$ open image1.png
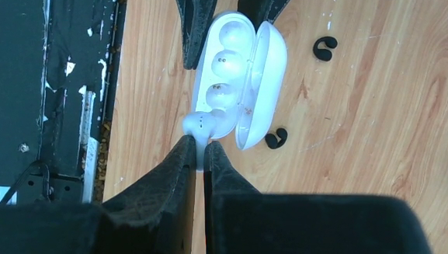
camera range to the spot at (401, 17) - 356 millimetres
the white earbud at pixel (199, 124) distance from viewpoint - 142 millimetres
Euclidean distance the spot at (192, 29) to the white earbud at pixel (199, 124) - 49 millimetres
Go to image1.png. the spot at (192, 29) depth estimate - 159 millimetres
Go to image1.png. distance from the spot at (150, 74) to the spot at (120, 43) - 44 millimetres
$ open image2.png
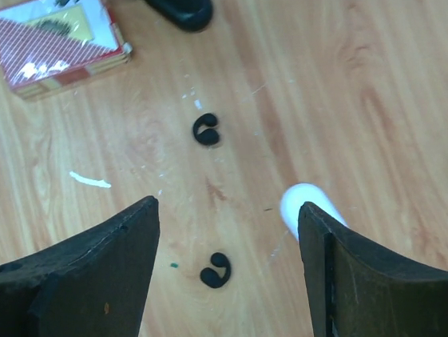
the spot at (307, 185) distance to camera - 271 millimetres
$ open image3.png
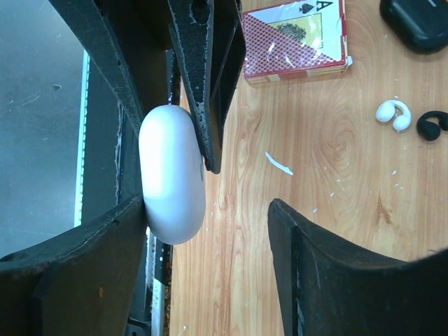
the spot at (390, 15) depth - 244 millimetres
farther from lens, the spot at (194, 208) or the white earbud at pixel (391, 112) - the white earbud at pixel (391, 112)
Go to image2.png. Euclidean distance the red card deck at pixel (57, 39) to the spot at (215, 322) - 252 millimetres
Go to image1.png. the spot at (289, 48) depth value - 356 millimetres
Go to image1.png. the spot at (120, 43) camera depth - 338 millimetres
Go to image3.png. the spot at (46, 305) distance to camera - 60 millimetres
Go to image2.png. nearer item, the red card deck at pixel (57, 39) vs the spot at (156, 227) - the spot at (156, 227)
